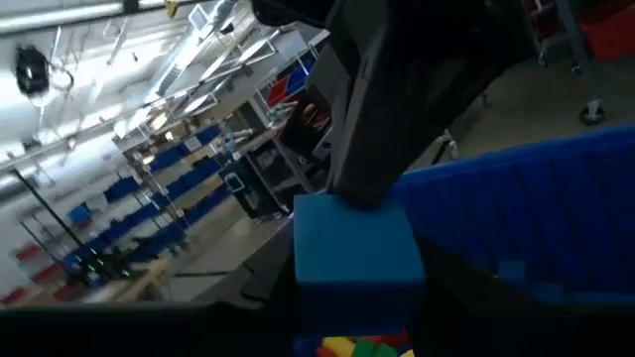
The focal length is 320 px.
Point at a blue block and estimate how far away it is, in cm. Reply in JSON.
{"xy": [354, 243], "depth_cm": 8.2}
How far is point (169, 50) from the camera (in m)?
4.651
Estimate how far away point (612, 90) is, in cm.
229.4
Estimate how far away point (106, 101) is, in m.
4.612
